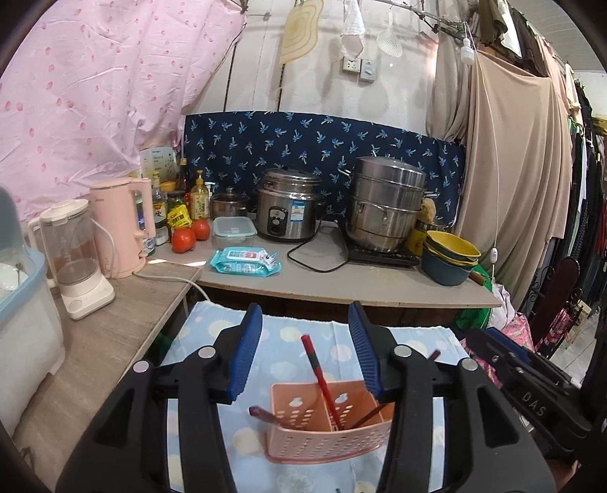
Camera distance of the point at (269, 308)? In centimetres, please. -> around 63.1cm
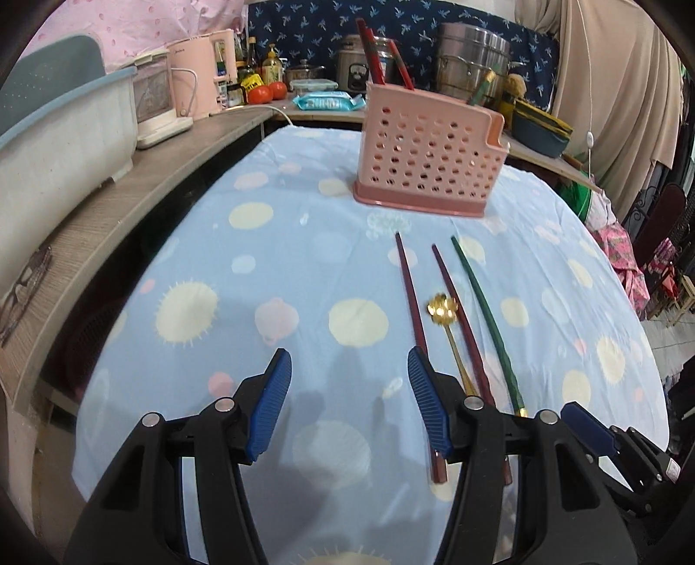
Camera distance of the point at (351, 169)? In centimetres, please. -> around 38.5cm
